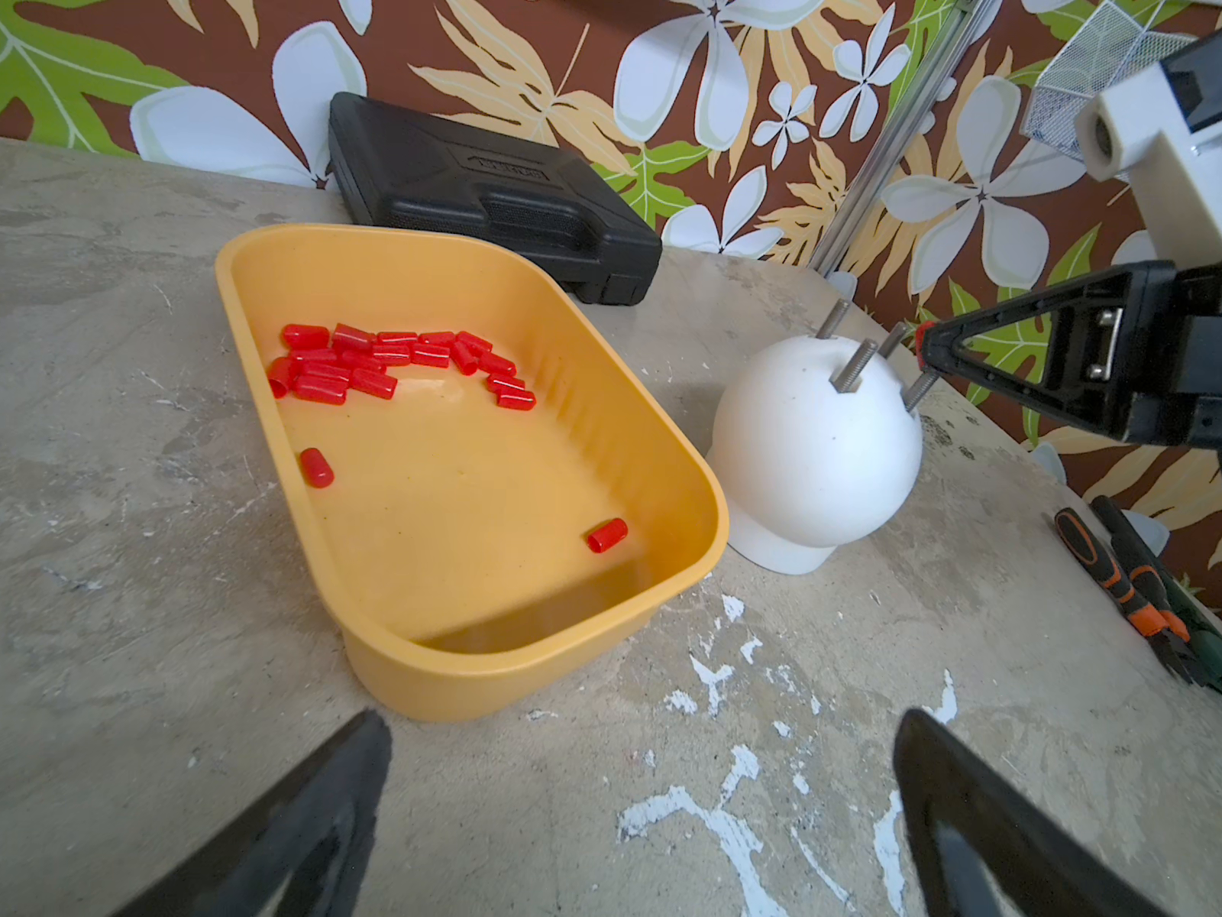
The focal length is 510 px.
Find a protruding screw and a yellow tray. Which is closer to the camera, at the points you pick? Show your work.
Protruding screw: pixel (844, 383), depth ≈ 26.0 cm
Yellow tray: pixel (472, 597), depth ≈ 22.5 cm
Comparison: 22.5 < 26.0
Closer: yellow tray
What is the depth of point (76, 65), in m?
0.34
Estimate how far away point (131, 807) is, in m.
0.15
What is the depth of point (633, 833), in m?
0.19
